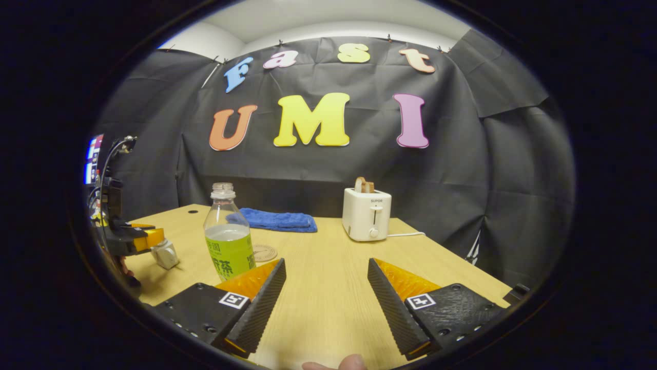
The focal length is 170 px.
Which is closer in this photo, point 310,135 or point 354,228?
point 354,228

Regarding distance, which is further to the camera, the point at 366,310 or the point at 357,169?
the point at 357,169

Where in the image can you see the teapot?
[165,254]

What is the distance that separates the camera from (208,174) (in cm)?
79.5

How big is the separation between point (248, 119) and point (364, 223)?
2.801 feet

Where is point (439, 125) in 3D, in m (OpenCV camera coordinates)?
(0.533, -0.358, 0.615)

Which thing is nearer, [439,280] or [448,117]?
[439,280]

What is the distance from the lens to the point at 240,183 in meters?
0.767

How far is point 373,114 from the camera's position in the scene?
0.682 metres

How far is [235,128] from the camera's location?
2.547 feet

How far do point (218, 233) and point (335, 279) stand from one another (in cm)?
25.3

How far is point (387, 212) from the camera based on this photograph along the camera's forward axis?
481 mm

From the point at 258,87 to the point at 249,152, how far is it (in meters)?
0.507

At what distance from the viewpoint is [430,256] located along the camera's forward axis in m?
0.363

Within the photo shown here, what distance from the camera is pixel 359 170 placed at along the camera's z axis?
0.700 m

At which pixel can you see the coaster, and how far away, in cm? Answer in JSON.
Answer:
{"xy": [264, 251], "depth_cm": 37.9}

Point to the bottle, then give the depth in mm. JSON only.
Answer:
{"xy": [228, 241], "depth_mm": 154}

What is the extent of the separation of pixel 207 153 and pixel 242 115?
348 mm

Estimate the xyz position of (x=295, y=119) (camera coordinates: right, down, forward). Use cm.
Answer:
(-16.7, -39.2, 73.0)

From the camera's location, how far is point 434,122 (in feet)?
2.036
